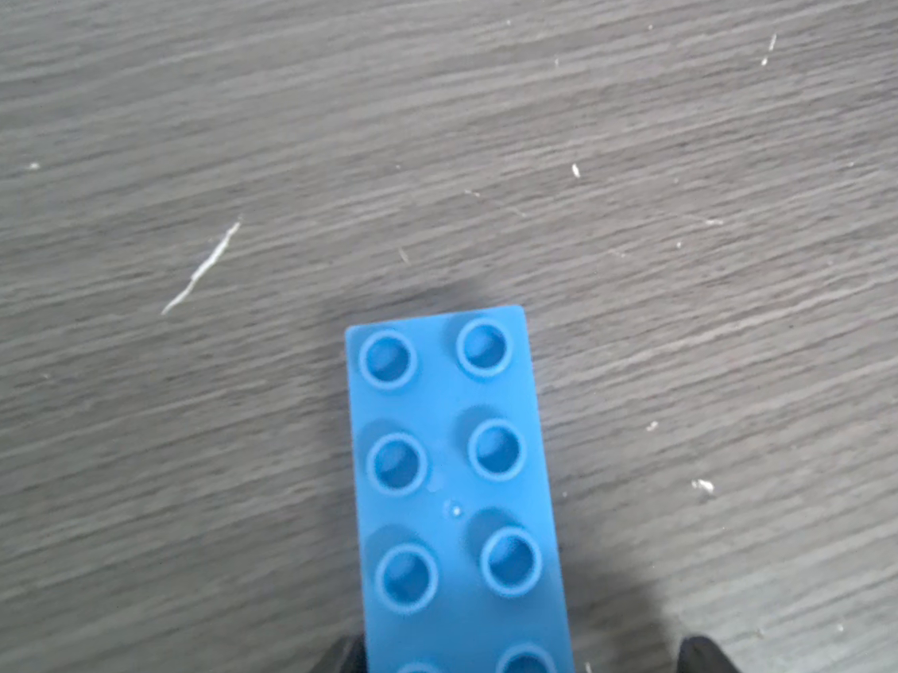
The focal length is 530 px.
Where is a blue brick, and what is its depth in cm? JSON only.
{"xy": [470, 658], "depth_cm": 7.9}
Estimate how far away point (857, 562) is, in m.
0.107
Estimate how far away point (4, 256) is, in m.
0.111
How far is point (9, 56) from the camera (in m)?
0.121
